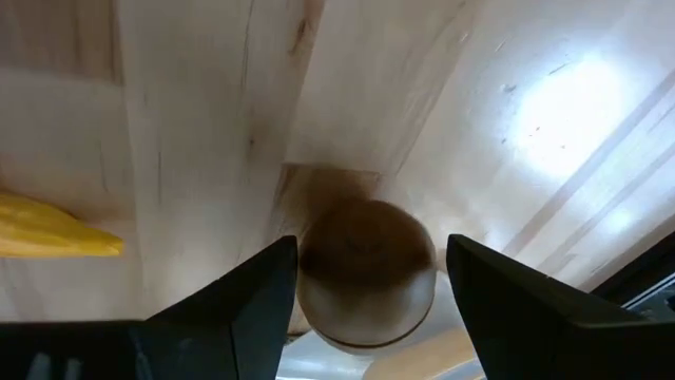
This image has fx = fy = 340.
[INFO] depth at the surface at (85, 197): 10.7cm
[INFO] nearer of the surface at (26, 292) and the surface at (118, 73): the surface at (118, 73)
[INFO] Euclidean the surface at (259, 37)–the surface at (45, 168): 7.2cm
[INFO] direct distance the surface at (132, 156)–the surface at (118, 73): 2.6cm
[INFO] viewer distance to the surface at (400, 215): 11.5cm
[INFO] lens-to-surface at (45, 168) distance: 9.7cm
